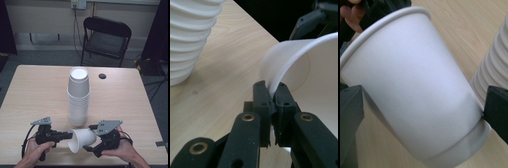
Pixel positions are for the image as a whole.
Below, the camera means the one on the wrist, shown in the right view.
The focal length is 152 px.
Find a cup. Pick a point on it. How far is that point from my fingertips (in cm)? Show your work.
Where the fingertips would meet: at (421, 95), depth ≈ 11.2 cm
Cup: at (412, 91), depth ≈ 9.6 cm
Ahead = object depth - fingertip depth = 9.6 - 11.2 = -1.6 cm
Right of the fingertips ≈ -0.7 cm
Down from the fingertips ≈ -0.4 cm
Distance = √(ahead² + right² + down²) = √((-1.6)² + (-0.7)² + (-0.4)²) = 1.8 cm
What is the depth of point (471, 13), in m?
0.363
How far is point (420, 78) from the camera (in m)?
0.096
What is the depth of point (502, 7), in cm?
37.9
